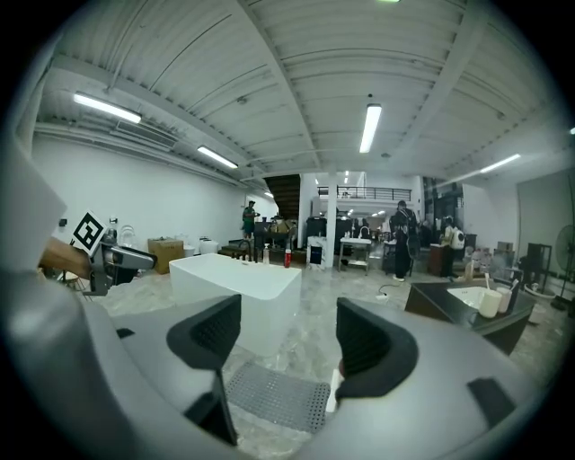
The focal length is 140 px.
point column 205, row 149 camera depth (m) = 2.2
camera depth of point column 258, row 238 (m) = 3.9
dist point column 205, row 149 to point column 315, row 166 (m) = 2.8
